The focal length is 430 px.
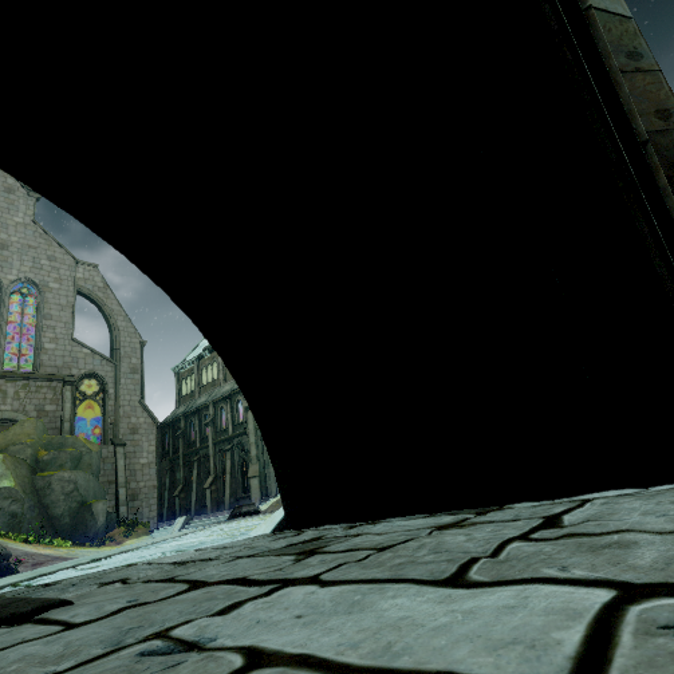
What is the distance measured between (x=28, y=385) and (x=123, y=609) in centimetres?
3332

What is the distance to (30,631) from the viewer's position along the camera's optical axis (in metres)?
1.60

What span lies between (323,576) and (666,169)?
379 centimetres

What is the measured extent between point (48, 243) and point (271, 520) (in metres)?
36.2

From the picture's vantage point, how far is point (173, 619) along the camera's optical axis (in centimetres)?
140

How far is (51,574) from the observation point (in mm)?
4338

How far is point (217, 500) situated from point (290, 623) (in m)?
37.0

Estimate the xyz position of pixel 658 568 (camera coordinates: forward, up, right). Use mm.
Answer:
(930, -533, 739)

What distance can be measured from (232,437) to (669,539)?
1393 inches

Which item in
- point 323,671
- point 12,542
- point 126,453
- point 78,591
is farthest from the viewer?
point 126,453

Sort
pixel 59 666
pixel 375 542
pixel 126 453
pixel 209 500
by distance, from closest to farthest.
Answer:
1. pixel 59 666
2. pixel 375 542
3. pixel 126 453
4. pixel 209 500

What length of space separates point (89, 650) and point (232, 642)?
0.45m

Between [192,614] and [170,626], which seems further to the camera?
[192,614]

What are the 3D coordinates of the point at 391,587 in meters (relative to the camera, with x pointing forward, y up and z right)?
(1.21, -0.72, 0.16)

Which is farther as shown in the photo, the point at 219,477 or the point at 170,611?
the point at 219,477

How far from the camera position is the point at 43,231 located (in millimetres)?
33256

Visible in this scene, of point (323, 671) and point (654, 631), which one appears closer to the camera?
point (654, 631)

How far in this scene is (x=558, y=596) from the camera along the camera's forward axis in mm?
864

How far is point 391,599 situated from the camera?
1.09 m

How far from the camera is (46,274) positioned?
3237 centimetres

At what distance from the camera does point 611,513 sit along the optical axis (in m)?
1.73

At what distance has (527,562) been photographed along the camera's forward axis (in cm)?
120

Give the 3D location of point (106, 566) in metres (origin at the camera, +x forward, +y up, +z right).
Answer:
(4.07, -2.12, -2.10)
